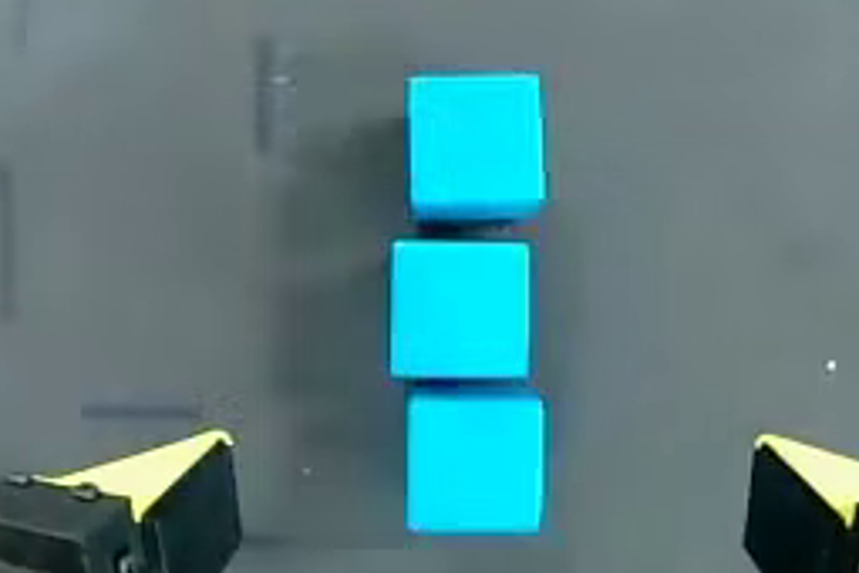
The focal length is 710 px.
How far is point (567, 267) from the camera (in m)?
0.187
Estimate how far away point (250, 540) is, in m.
0.167
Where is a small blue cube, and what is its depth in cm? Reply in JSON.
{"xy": [476, 443], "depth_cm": 14.9}
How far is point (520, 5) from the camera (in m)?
0.197
